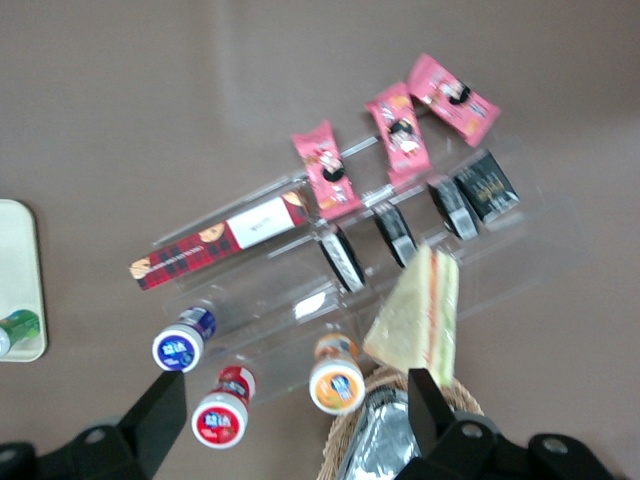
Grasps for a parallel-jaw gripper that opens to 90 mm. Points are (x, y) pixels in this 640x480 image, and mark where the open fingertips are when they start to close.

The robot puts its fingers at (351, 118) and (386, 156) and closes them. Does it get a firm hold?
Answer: No

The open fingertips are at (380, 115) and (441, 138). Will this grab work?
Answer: No

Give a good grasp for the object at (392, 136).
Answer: [[432, 134], [454, 69]]

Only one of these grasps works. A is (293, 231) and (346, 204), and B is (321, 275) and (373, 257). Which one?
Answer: B

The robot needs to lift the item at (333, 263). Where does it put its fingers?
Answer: [[323, 264], [360, 245]]

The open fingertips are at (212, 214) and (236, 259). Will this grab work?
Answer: Yes

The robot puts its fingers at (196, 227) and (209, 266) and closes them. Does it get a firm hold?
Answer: Yes

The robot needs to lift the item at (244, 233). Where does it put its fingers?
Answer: [[213, 216], [234, 258]]

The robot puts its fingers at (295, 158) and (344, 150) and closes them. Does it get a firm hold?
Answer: Yes

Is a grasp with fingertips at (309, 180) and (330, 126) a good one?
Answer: No

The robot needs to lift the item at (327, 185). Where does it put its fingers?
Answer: [[293, 159], [352, 162]]

